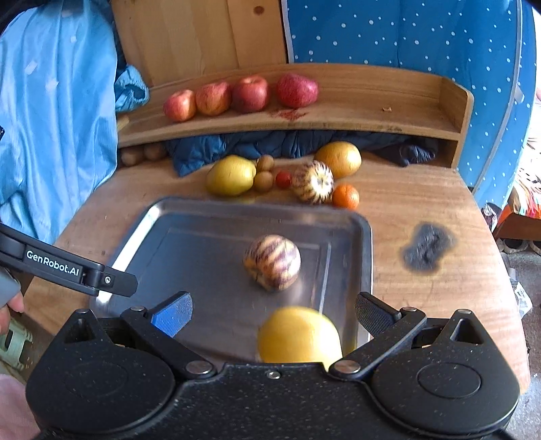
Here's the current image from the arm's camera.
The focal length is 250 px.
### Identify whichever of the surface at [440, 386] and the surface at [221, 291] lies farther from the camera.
the surface at [221, 291]

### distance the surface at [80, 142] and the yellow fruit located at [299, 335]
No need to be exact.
51 cm

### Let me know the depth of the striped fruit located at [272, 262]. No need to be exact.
21 cm

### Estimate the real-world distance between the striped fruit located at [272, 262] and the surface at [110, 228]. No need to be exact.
29 cm

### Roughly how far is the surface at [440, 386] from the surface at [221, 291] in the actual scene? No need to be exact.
23 cm

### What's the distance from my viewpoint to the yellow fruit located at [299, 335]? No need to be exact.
16 cm

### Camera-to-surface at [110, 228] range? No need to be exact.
34 cm

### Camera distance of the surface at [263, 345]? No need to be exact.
17 cm

